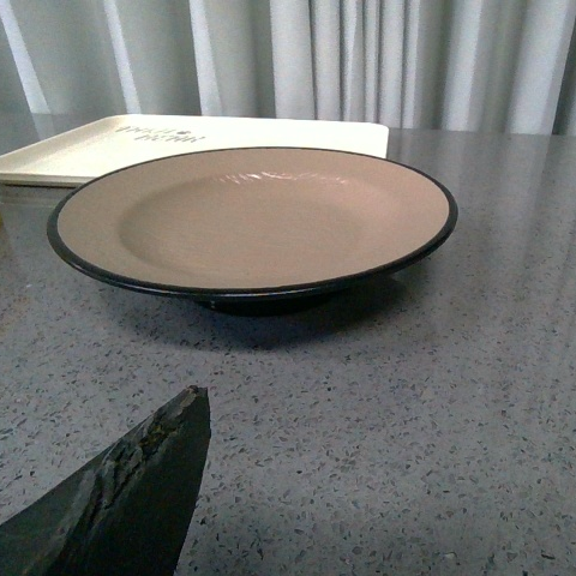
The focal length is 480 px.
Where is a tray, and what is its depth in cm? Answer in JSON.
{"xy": [186, 131], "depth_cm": 65.4}
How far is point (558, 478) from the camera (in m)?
0.173
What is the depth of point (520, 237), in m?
0.367
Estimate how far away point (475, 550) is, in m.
0.150
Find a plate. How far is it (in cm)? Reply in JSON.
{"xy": [252, 216], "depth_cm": 32.6}
